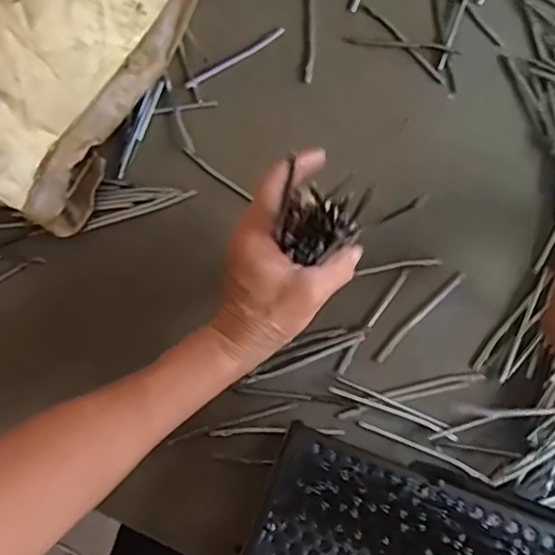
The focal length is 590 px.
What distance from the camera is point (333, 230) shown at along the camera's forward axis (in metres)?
0.355

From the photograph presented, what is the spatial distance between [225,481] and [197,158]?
27.5 cm

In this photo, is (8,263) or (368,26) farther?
(368,26)

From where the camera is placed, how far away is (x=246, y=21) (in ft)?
1.808

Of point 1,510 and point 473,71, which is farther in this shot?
point 473,71

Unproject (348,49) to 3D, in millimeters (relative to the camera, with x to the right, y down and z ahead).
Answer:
(66, -210, 546)

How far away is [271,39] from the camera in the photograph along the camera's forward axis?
1.813ft

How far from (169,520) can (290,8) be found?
46.1 cm

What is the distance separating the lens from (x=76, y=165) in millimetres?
498

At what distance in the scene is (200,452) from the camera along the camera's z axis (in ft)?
1.514

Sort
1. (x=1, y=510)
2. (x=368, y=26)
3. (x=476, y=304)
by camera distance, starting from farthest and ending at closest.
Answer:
(x=368, y=26)
(x=476, y=304)
(x=1, y=510)

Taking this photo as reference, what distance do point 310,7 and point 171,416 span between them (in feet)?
1.312

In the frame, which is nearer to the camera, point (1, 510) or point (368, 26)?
point (1, 510)

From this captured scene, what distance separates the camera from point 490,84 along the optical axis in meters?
0.534

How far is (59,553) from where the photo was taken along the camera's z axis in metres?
0.895

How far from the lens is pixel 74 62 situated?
18.43 inches

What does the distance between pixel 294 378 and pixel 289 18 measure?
0.335m

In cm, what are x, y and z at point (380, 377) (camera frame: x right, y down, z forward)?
(8.4, 8.1, 47.9)

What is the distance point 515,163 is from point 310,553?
0.365 meters

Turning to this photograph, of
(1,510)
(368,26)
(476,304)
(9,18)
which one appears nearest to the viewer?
(1,510)

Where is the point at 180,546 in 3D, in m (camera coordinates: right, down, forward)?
(-0.073, 0.203, 0.447)

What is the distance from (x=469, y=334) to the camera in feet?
1.589

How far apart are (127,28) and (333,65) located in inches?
7.23
